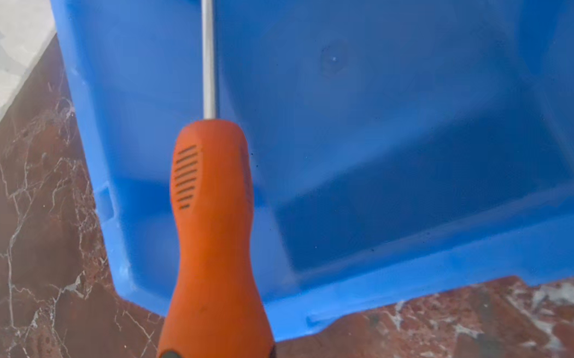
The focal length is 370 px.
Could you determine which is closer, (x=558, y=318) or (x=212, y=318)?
(x=212, y=318)

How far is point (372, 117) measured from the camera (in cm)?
19.7

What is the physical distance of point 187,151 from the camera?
0.094m

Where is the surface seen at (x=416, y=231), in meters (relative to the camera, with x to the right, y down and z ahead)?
(0.058, 0.023, 0.187)

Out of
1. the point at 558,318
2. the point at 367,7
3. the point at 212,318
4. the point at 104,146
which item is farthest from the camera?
the point at 367,7

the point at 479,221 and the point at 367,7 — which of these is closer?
the point at 479,221

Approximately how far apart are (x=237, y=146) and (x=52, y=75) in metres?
0.335

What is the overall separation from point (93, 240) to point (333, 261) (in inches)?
8.54

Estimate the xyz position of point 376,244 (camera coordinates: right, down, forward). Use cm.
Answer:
(4.2, 3.1, 19.4)

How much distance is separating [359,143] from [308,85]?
0.042m

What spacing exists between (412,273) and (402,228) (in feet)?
0.182

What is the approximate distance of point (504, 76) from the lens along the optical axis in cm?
17.5

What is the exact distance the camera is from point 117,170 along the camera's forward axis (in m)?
0.130

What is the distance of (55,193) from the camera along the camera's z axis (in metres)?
0.327

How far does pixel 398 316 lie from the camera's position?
19.2cm

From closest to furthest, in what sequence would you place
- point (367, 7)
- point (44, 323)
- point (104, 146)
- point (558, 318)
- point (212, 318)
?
point (212, 318) < point (104, 146) < point (558, 318) < point (367, 7) < point (44, 323)

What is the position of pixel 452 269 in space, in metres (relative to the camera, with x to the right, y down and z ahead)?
(0.051, 0.028, 0.131)

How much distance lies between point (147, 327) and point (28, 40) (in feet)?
1.062

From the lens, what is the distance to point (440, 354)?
0.184 meters

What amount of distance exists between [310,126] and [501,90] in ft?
0.272

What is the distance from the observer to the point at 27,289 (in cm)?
34.8

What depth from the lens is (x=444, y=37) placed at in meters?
0.185

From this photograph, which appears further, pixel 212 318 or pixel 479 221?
pixel 479 221
